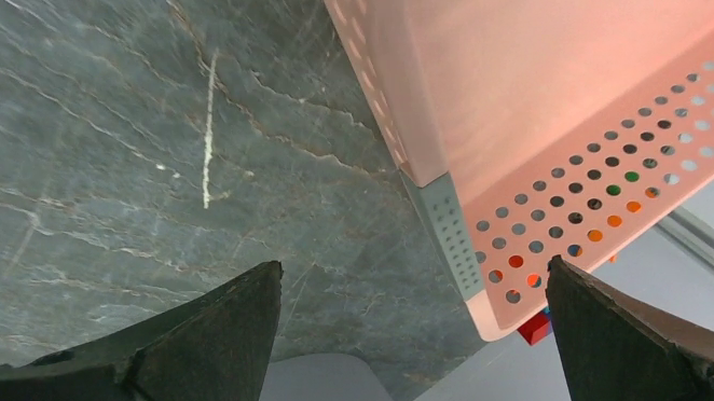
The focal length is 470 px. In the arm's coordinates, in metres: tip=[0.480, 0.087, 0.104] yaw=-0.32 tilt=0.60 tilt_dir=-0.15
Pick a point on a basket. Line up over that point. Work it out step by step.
Basket: at (577, 81)
Where the gripper would land: (299, 133)
Gap right in the image: about 0.171 m
Gap up in the image: about -0.023 m (as if seen from straight overhead; perspective puts the point's pixel above the landing spot)
Image right, in the arm's axes = (cos(yaw), sin(yaw)) = (cos(-0.32), sin(-0.32)) = (0.949, -0.315)
Image up, in the arm's axes = (-sin(yaw), cos(yaw)) = (0.315, 0.949)
Move = gap right * image right + gap up * image up = 0.171 * (0.949, -0.315) + (-0.023) * (0.315, 0.949) = (0.155, -0.076) m
New position = tip + move = (0.480, 0.087) + (0.155, -0.076) = (0.635, 0.011) m
Distance to move = sqrt(0.155^2 + (-0.076)^2) = 0.173 m
Lined up before moving (within 0.02 m)? 0.173 >= 0.02, so no
